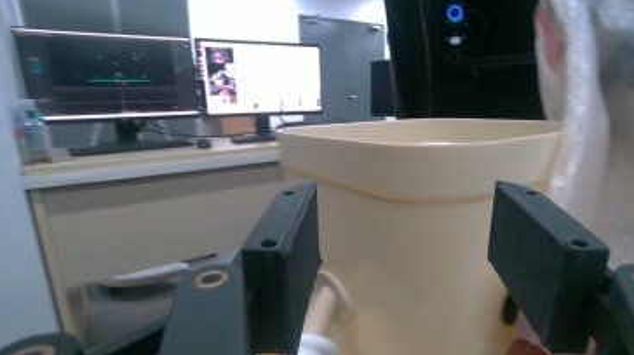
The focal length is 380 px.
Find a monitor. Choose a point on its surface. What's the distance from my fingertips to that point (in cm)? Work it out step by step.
Where the fingertips would meet: pixel (399, 214), depth ≈ 11.4 cm
Monitor: pixel (258, 75), depth ≈ 182.2 cm
Forward = object depth − fingertip depth = 182.2 − 11.4 = 170.8 cm
Right of the fingertips ≈ -53.3 cm
Down from the fingertips ≈ -55.8 cm
Total distance = √(forward² + right² + down²) = √(170.8² + (-53.3)² + (-55.8)²) = 187.4 cm
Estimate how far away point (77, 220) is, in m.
1.235
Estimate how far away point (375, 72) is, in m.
2.397
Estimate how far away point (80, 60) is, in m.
1.473
